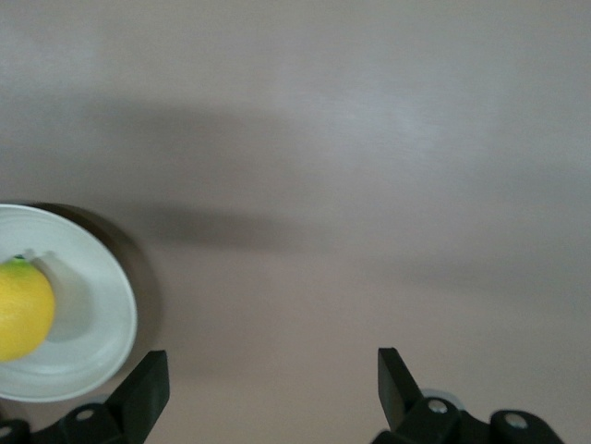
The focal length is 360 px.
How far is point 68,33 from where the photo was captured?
0.282 m

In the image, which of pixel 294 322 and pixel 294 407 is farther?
pixel 294 407

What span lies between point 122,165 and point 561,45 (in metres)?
0.393

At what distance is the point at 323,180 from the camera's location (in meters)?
0.325

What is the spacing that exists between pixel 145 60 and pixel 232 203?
0.137m

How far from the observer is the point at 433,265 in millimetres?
353

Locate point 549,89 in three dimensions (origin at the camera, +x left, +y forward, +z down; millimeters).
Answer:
(-223, 312, -118)

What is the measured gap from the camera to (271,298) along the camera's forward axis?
1.162ft

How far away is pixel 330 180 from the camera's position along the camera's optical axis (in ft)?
1.067

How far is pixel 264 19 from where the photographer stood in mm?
287

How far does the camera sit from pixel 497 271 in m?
0.359

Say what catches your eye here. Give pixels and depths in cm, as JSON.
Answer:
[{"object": "lemon", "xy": [20, 310], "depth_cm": 28.5}]

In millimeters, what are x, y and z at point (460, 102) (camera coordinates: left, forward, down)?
(-143, 312, -106)

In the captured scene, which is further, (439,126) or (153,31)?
(439,126)

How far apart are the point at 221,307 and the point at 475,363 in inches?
11.06

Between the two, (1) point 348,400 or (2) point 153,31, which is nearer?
(2) point 153,31

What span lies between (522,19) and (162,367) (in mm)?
366

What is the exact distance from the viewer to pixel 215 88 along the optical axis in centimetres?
29.9
